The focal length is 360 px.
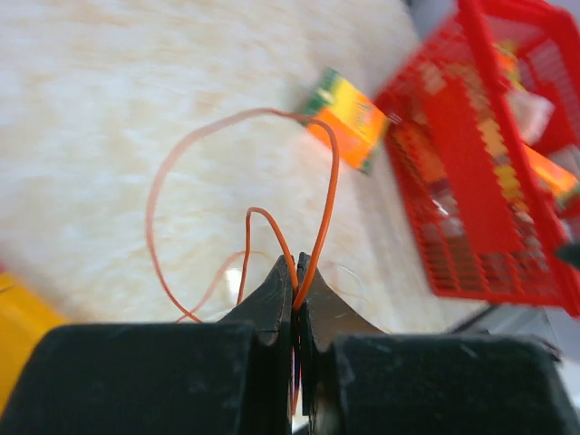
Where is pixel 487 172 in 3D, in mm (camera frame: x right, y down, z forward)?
(261, -62, 477)

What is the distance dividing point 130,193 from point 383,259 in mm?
393

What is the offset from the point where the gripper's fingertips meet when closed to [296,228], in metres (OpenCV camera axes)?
(0.002, -0.003, 0.370)

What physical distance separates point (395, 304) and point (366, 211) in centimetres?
15.9

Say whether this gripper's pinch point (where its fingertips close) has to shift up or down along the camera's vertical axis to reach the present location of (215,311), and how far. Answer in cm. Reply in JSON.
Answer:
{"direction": "down", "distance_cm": 9.5}

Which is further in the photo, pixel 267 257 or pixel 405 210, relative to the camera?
pixel 405 210

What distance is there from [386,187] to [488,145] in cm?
19.3

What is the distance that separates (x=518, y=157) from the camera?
1.413ft

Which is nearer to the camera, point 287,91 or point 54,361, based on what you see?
point 54,361

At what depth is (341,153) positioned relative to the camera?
1.904ft

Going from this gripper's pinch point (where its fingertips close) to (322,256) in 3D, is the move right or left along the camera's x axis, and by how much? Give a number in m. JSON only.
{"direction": "right", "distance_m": 0.040}

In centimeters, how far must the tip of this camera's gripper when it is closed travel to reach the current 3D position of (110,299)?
31.6

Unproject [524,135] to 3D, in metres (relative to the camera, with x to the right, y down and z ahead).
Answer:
(0.390, -0.140, 0.595)

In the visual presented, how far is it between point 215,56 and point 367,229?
35.6 centimetres

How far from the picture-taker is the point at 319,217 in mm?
543

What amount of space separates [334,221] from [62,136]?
0.38 m

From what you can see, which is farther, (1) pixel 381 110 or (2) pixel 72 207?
(1) pixel 381 110

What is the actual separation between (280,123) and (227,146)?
0.10m

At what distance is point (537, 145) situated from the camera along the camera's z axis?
26.16 inches

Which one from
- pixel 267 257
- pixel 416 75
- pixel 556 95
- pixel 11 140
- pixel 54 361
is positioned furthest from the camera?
pixel 556 95

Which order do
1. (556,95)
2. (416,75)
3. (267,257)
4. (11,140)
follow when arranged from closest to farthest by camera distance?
(11,140)
(267,257)
(416,75)
(556,95)

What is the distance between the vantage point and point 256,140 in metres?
0.52

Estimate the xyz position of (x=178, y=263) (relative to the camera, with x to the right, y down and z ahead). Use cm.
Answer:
(-14.0, 5.5, 42.7)

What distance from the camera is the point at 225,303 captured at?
442mm

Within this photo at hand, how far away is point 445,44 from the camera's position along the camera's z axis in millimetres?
495

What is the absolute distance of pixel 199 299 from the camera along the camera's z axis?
42.9 cm

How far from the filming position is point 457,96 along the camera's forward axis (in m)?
0.49
